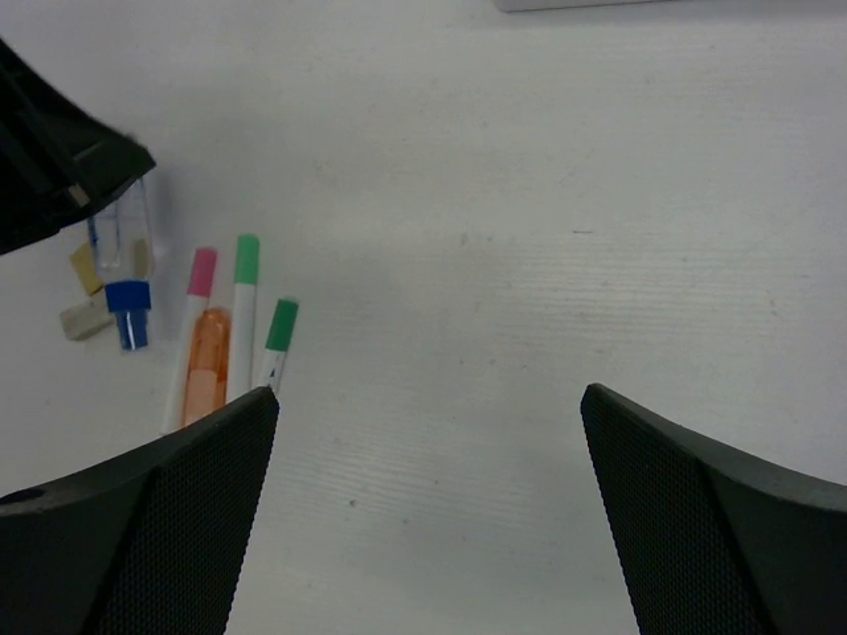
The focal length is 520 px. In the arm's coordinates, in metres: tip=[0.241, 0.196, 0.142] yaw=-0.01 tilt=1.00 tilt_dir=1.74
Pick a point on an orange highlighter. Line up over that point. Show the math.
Orange highlighter: pixel (205, 364)
Going straight down, the gripper lands at: (499, 383)
Offset right in the picture ≈ -0.174 m
Offset up in the picture ≈ 0.011 m
Picture right, in the arm's axes = (cos(yaw), sin(yaw)) = (cos(-0.01), sin(-0.01)) = (1.000, -0.010)
Picture up, in the arm's axes = (-sin(yaw), cos(yaw)) = (0.010, 1.000)
Move = offset right * picture right + offset up * picture up = -0.174 * (1.000, -0.010) + 0.011 * (0.010, 1.000) = (-0.174, 0.013) m
Goal = tip + move = (0.241, 0.196) + (-0.174, 0.013) = (0.067, 0.209) m
Distance to move = sqrt((-0.174)^2 + 0.013^2) = 0.174 m
Lined up before moving (within 0.02 m)? 0.174 >= 0.02, so no
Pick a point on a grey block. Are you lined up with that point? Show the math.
Grey block: pixel (84, 319)
Going straight down, the gripper lands at: (499, 383)
Offset right in the picture ≈ -0.267 m
Offset up in the picture ≈ 0.041 m
Picture right, in the arm's axes = (cos(yaw), sin(yaw)) = (cos(-0.01), sin(-0.01)) = (1.000, -0.010)
Picture up, in the arm's axes = (-sin(yaw), cos(yaw)) = (0.010, 1.000)
Move = offset right * picture right + offset up * picture up = -0.267 * (1.000, -0.010) + 0.041 * (0.010, 1.000) = (-0.267, 0.044) m
Goal = tip + move = (0.241, 0.196) + (-0.267, 0.044) = (-0.026, 0.240) m
Distance to move = sqrt((-0.267)^2 + 0.044^2) = 0.271 m
Lined up (within 0.02 m)? 0.271 >= 0.02, so no
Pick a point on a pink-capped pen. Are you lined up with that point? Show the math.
Pink-capped pen: pixel (200, 271)
Going straight down, the gripper lands at: (499, 383)
Offset right in the picture ≈ -0.186 m
Offset up in the picture ≈ 0.069 m
Picture right, in the arm's axes = (cos(yaw), sin(yaw)) = (cos(-0.01), sin(-0.01)) = (1.000, -0.010)
Picture up, in the arm's axes = (-sin(yaw), cos(yaw)) = (0.010, 1.000)
Move = offset right * picture right + offset up * picture up = -0.186 * (1.000, -0.010) + 0.069 * (0.010, 1.000) = (-0.185, 0.071) m
Goal = tip + move = (0.241, 0.196) + (-0.185, 0.071) = (0.056, 0.267) m
Distance to move = sqrt((-0.185)^2 + 0.071^2) = 0.198 m
Lined up (within 0.02 m)? 0.198 >= 0.02, so no
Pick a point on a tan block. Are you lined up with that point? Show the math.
Tan block: pixel (86, 269)
Going straight down, the gripper lands at: (499, 383)
Offset right in the picture ≈ -0.267 m
Offset up in the picture ≈ 0.074 m
Picture right, in the arm's axes = (cos(yaw), sin(yaw)) = (cos(-0.01), sin(-0.01)) = (1.000, -0.010)
Picture up, in the arm's axes = (-sin(yaw), cos(yaw)) = (0.010, 1.000)
Move = offset right * picture right + offset up * picture up = -0.267 * (1.000, -0.010) + 0.074 * (0.010, 1.000) = (-0.266, 0.077) m
Goal = tip + move = (0.241, 0.196) + (-0.266, 0.077) = (-0.025, 0.273) m
Distance to move = sqrt((-0.266)^2 + 0.077^2) = 0.277 m
Lined up (within 0.02 m)? 0.277 >= 0.02, so no
